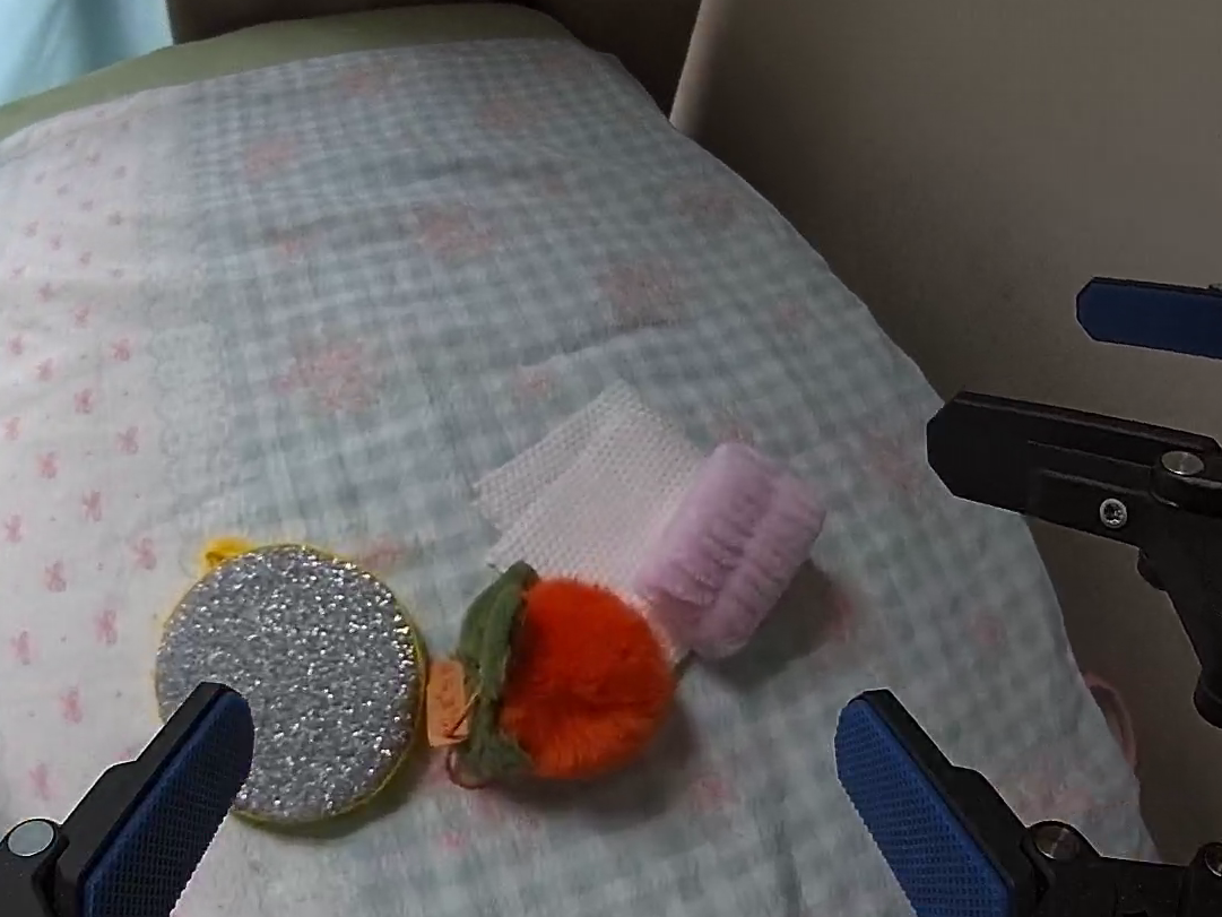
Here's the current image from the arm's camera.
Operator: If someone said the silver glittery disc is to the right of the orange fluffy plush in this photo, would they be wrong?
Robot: Yes
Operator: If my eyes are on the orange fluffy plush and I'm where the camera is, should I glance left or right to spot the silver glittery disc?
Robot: Left
